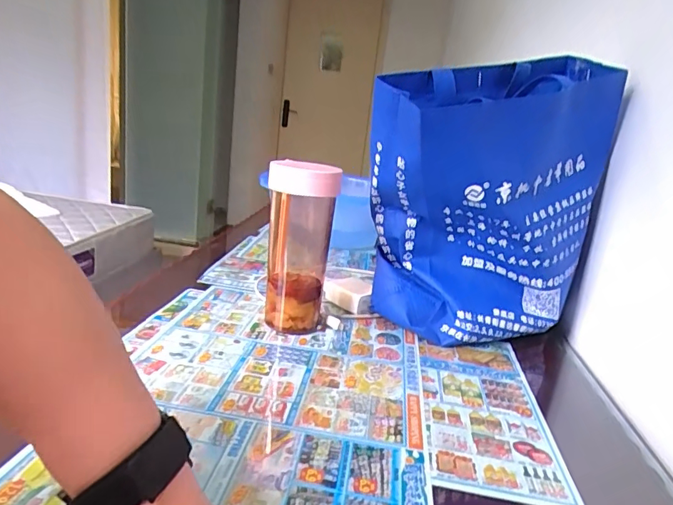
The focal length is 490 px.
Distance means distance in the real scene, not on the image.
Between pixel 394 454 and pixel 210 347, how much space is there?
233 mm

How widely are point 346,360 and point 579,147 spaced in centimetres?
37.2

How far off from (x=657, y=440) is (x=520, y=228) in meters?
0.397

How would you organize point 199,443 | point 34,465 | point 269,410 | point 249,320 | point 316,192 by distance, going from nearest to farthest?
point 34,465 → point 199,443 → point 269,410 → point 316,192 → point 249,320

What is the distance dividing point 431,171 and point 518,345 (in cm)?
26.4

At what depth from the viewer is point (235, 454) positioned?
0.370 metres

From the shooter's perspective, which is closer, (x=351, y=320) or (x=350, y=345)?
(x=350, y=345)

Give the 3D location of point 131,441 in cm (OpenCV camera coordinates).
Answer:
(-10.1, 9.3, 24.2)

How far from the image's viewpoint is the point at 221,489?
335mm

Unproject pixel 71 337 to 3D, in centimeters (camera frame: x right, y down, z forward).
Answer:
(-13.2, 4.2, 24.6)

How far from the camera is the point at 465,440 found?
42.2 cm

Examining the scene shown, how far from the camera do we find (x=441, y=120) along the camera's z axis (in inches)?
19.96

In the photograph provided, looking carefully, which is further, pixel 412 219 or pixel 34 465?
pixel 412 219

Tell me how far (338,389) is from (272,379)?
2.53 inches

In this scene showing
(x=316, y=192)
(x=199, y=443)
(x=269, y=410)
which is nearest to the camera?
(x=199, y=443)

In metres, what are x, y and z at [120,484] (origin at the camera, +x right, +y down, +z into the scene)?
(-0.102, 0.109, 0.232)

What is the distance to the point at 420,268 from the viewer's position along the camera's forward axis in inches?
25.50

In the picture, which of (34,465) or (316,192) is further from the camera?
(316,192)

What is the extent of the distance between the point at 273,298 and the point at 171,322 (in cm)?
12.1

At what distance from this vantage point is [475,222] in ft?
1.892

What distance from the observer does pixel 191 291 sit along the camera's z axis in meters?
0.675

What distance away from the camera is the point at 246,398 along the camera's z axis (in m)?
0.441

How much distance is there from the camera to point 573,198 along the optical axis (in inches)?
23.34
